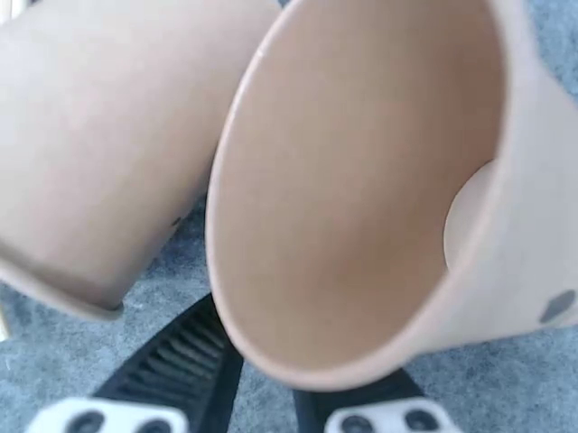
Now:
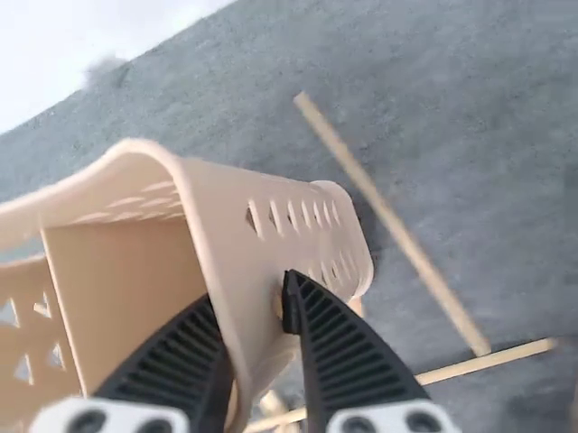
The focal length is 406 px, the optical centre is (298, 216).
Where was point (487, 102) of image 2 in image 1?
out of view
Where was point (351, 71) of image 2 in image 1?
out of view
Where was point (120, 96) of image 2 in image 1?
out of view
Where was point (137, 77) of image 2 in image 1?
out of view
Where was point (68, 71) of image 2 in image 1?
out of view
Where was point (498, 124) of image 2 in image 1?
out of view
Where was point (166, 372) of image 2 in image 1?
on the gripper
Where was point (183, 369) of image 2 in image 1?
on the gripper
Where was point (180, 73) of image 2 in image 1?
out of view
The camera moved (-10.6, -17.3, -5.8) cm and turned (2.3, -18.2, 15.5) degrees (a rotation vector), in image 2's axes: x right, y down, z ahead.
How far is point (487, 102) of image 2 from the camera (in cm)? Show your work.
Match in image 1: out of view, so can't triangulate
Depth ≈ 23.4 cm
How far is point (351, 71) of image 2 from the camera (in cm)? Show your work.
Match in image 1: out of view, so can't triangulate
Depth ≈ 26.5 cm
